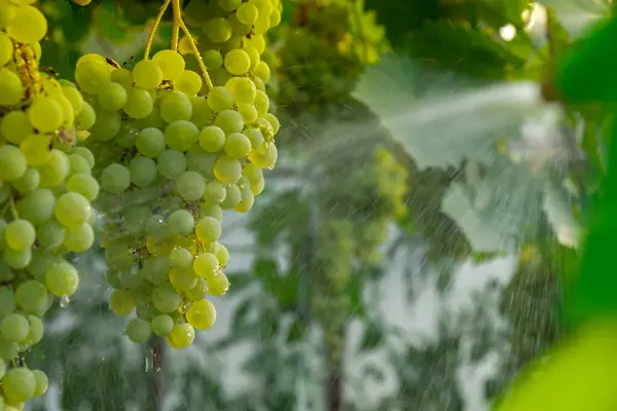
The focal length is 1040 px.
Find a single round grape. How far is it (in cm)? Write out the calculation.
Location: (28, 25)
Edges: (8, 34), (44, 15)
Size in pixels = √((44 − 8)² + (34 − 15)²) = 41 px
Real size ≈ 1.7 cm
Depth = focal length × real size ÷ size in pixels = 1040 × 1.7 ÷ 41 = 43.1 cm
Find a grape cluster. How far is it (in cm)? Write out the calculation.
Location: (174, 180)
Edges: (161, 334), (211, 23)
Size in pixels = √((211 − 161)² + (334 − 23)²) = 315 px
Real size ≈ 15.7 cm
Depth = focal length × real size ÷ size in pixels = 1040 × 15.7 ÷ 315 = 51.8 cm
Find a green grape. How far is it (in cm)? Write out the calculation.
Location: (53, 170)
Edges: (44, 187), (63, 153)
Size in pixels = √((63 − 44)² + (187 − 153)²) = 39 px
Real size ≈ 1.7 cm
Depth = focal length × real size ÷ size in pixels = 1040 × 1.7 ÷ 39 = 45.3 cm
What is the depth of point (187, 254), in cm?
50.8
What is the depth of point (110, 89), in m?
0.492
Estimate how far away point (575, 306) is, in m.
0.222
